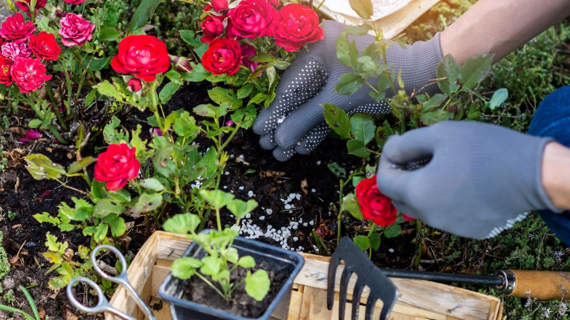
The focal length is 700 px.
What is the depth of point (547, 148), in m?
0.58
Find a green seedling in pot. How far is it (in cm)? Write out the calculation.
Position in the image: (218, 249)
Opposite edges: (200, 191), (258, 301)
Size in the image = √((258 - 200)² + (301 - 191)²) = 124 px
Actual size ≈ 10.5 cm
Depth = focal length × actual size / size in the image = 700 × 10.5 / 124 = 59.3 cm
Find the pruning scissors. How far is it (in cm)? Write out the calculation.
Position in the image: (100, 294)
Opposite edges: (79, 277), (155, 319)
Size in the image = √((155 - 79)² + (319 - 277)²) = 87 px
Actual size ≈ 7.5 cm
Depth = focal length × actual size / size in the image = 700 × 7.5 / 87 = 60.3 cm
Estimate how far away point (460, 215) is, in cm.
59.5
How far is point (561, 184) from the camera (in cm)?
56.6
